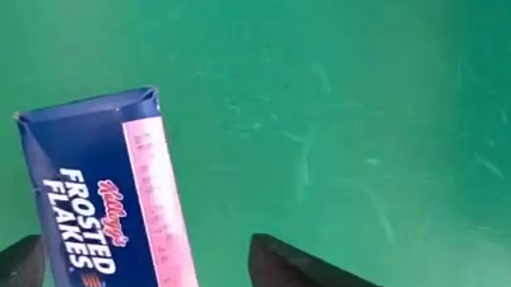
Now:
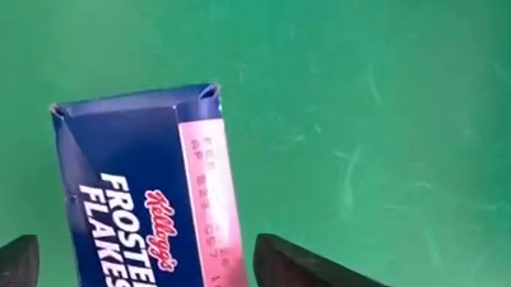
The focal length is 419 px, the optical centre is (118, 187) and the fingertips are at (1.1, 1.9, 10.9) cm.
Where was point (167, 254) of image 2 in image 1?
[119, 232]
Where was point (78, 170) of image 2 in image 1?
[41, 167]
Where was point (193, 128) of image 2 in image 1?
[135, 126]
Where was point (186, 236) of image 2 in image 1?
[134, 216]
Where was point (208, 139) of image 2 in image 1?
[148, 135]
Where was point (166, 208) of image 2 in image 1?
[116, 194]
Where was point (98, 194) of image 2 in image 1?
[59, 186]
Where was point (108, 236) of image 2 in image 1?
[70, 221]
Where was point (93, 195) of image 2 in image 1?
[55, 187]
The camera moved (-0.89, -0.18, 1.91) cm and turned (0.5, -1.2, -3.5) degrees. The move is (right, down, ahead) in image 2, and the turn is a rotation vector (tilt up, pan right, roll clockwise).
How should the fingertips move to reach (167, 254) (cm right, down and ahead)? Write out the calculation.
Match in image 1: (119, 232)
Lens distortion: small
With the camera's turn undone = (119, 232) rotated by (-0.5, 1.2, 3.5) degrees = (125, 236)
Disparity in x = 125 - 167 = -42 px
Pixels from centre = 125 - 118 = 7 px
Depth = (focal length · move right - pixels from centre · move ahead) / disparity = (419 · (-0.89) - 7 · 1.91) / (-42) = (-372.91 - 13.37) / (-42) = -386.28 / (-42) = 9.2 cm
Right of the camera = (x - centre x) · depth / focal length = (167 - 118) · 9.2 / 419 = 1.1 cm
Down from the camera = (y - centre y) · depth / focal length = (254 - 187) · 9.2 / 419 = 1.5 cm
Offset = (right, down, depth) - fingertips = (1.1, 1.5, 9.2) - (1.1, 1.9, 10.9) = (0.0, -0.4, -1.7) cm
Between the fingers? yes
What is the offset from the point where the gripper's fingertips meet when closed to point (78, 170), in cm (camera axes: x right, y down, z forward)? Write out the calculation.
Match in image 1: (41, 167)
Lens distortion: small
With the camera's turn undone = (41, 167) rotated by (-0.5, 1.2, 3.5) degrees = (51, 166)
Disparity in x = 51 - 78 = -27 px
Pixels from centre = 51 - 118 = -67 px
Depth = (focal length · move right - pixels from centre · move ahead) / disparity = (419 · (-0.89) - (-67) · 1.91) / (-27) = (-372.91 - (-127.97)) / (-27) = -244.94 / (-27) = 9.1 cm
Right of the camera = (x - centre x) · depth / focal length = (78 - 118) · 9.1 / 419 = -0.9 cm
Down from the camera = (y - centre y) · depth / focal length = (170 - 187) · 9.1 / 419 = -0.4 cm
Offset = (right, down, depth) - fingertips = (-0.9, -0.4, 9.1) - (1.1, 1.9, 10.9) = (-2.0, -2.3, -1.8) cm
Between the fingers? no
